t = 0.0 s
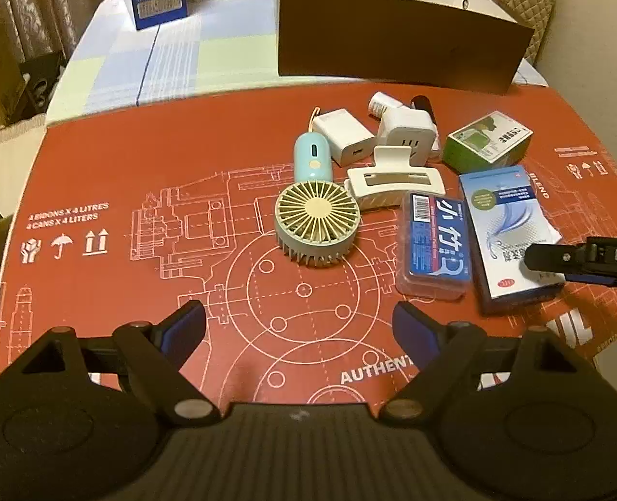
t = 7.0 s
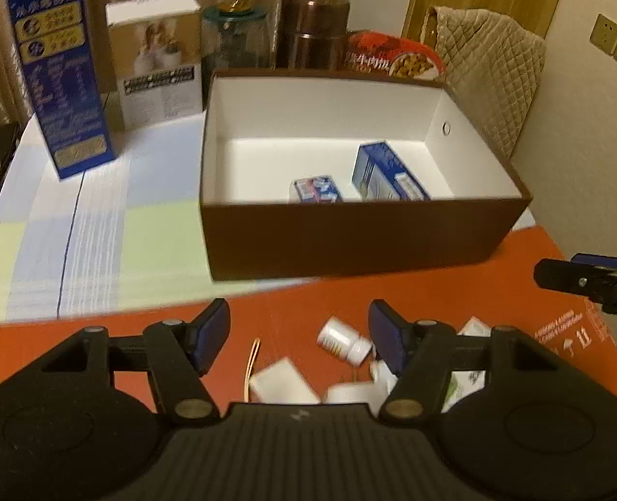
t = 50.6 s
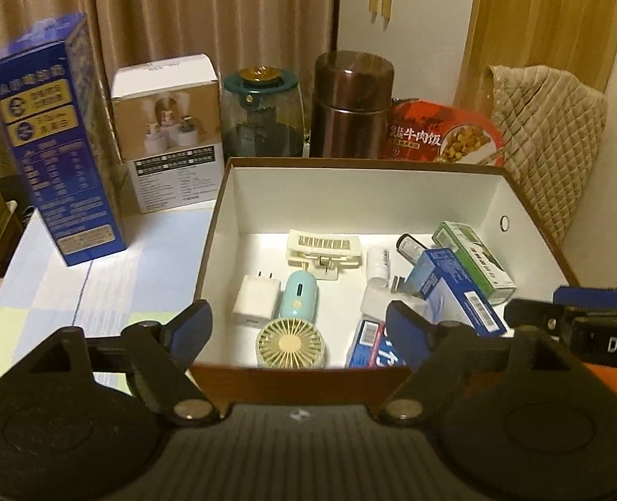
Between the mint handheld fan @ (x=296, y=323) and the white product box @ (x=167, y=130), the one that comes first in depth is the mint handheld fan.
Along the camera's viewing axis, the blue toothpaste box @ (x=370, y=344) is 32.9 cm out.
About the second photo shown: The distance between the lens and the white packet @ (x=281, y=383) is 29.0 cm.
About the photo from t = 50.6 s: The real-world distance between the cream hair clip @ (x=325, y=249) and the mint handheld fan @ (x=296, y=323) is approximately 10.7 cm.
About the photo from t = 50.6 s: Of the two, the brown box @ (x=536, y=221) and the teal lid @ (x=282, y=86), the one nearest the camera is the brown box.
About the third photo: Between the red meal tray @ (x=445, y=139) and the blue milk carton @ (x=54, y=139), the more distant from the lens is the red meal tray.
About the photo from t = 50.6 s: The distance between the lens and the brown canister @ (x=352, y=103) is 43.5 cm.
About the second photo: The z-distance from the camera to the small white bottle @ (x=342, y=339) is 32.3 cm.
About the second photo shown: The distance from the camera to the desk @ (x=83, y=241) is 36.7 cm.
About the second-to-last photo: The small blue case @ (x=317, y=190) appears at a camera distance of 41.9 cm.
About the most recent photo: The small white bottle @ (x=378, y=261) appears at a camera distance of 41.4 cm.
